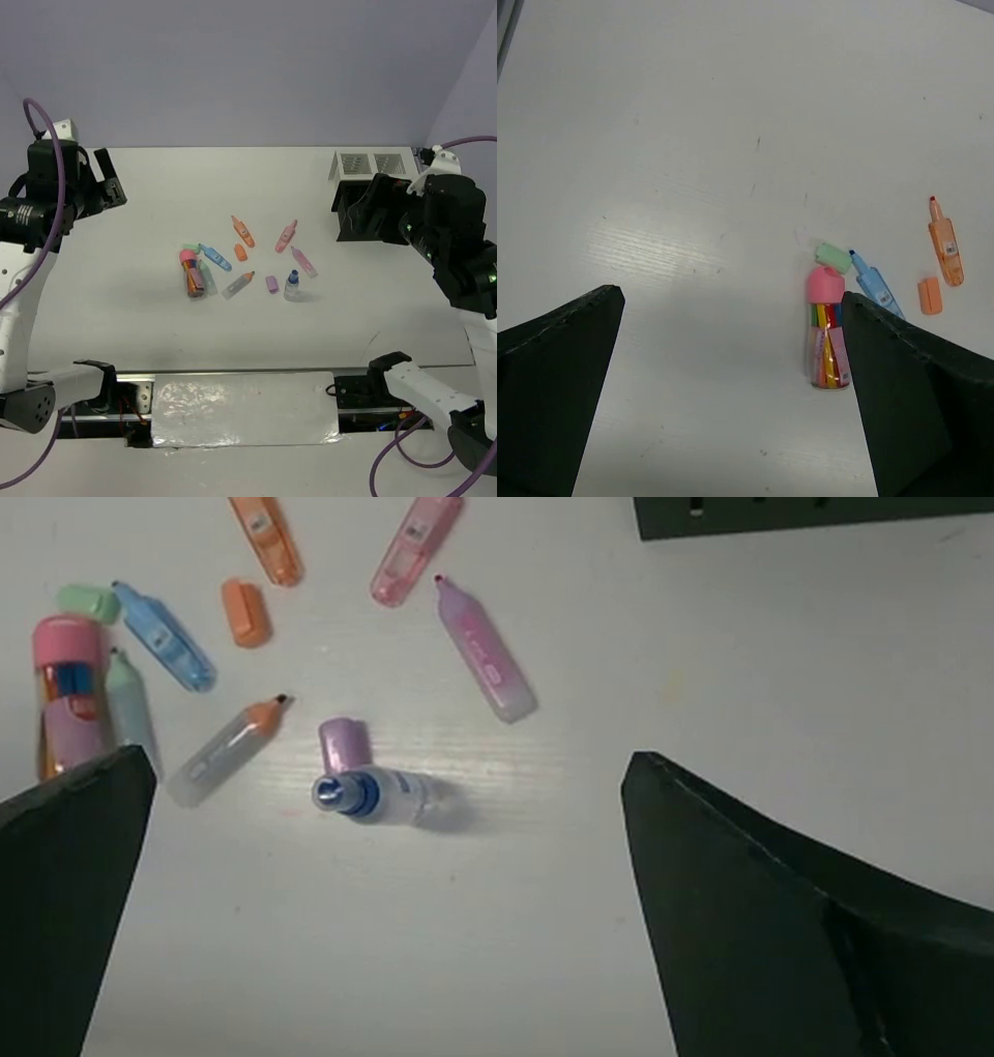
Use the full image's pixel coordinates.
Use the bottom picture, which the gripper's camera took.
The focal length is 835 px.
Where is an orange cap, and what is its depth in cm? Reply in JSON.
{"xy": [244, 612], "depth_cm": 55.8}
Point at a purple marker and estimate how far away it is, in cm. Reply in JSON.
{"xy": [482, 648], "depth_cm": 50.7}
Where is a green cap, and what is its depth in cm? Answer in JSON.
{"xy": [89, 602], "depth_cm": 60.4}
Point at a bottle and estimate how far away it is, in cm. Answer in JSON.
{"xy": [380, 795], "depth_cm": 42.8}
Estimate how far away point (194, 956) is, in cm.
54.2
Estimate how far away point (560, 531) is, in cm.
51.6
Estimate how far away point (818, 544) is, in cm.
46.8
